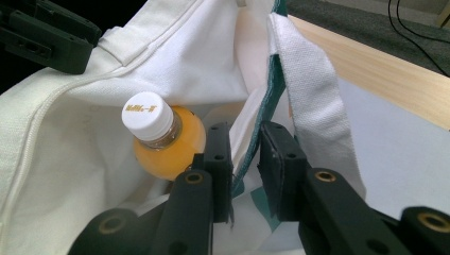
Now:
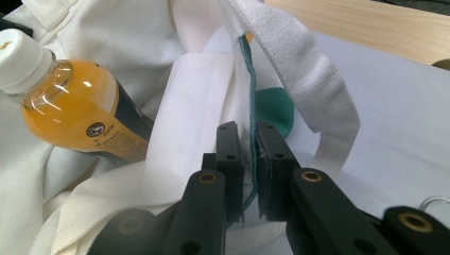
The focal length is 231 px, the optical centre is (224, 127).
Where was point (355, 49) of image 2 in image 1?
[384, 105]
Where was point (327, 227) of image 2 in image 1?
on the gripper
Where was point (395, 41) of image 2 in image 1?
[419, 101]
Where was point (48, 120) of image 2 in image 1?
[159, 159]
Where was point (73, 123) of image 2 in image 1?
[176, 163]
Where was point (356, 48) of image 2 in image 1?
[385, 104]
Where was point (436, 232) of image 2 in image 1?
on the gripper
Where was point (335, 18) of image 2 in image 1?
[368, 71]
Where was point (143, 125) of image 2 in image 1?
hidden
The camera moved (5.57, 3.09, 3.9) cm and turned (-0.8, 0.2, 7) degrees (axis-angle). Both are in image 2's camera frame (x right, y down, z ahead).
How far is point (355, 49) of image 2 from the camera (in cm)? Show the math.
Match in image 1: (384, 105)
Lens distortion: small
With the camera's turn undone = (384, 105) rotated by (0.8, -0.2, -7) degrees = (379, 83)
Shift in y = 83 - 49 = 34 px
Pixels from centre = 83 - 127 = -44 px
Depth = (focal length * move down - pixels from centre * move ahead) / shift = (231 * 3.09 - (-44) * 3.9) / 34 = (713.79 - (-171.6)) / 34 = 885.39 / 34 = 26.0 cm
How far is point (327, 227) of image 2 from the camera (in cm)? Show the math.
Match in image 1: it moves with the camera, so can't triangulate
Depth ≈ 5.2 cm
